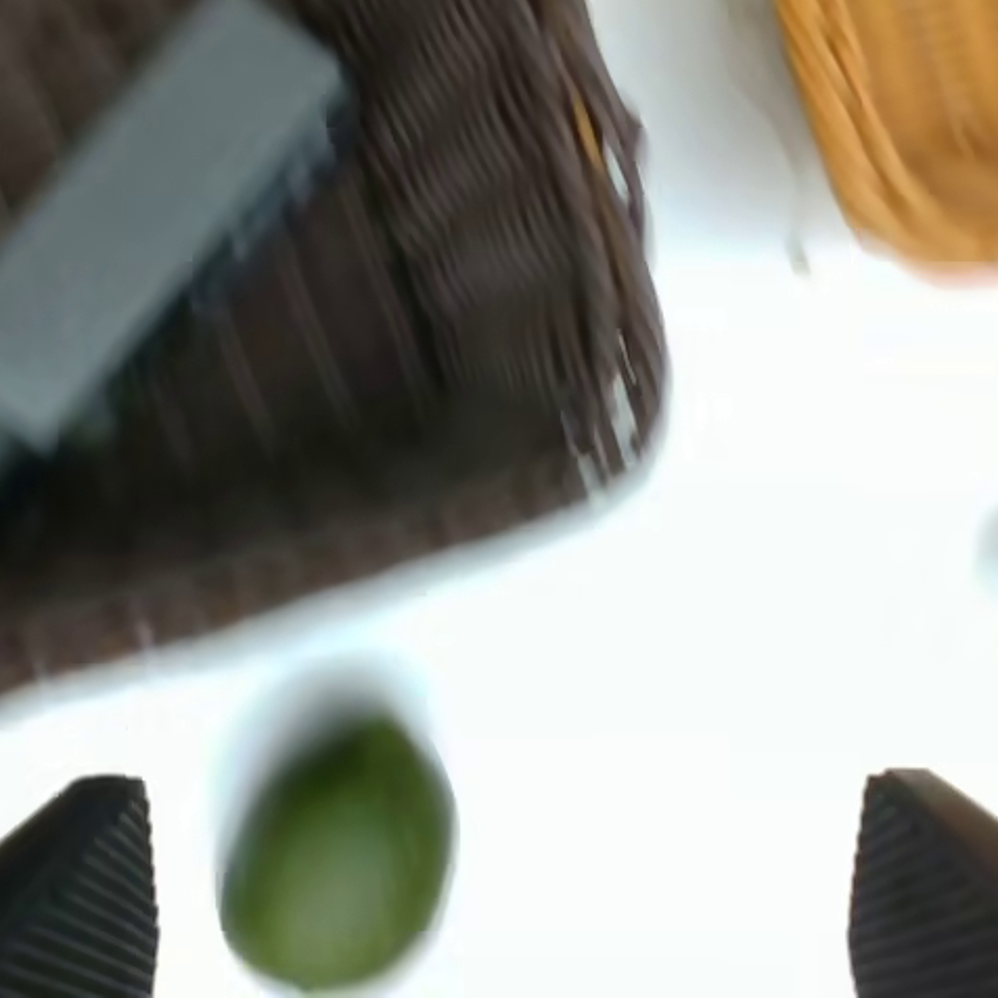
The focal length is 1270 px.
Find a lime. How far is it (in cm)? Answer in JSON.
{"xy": [337, 850], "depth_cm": 30.9}
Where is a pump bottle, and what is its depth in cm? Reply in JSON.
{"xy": [107, 233], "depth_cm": 26.1}
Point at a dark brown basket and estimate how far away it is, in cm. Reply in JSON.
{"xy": [482, 306], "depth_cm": 30.0}
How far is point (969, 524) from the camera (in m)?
0.36
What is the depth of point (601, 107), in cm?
24.5
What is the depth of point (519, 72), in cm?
25.8
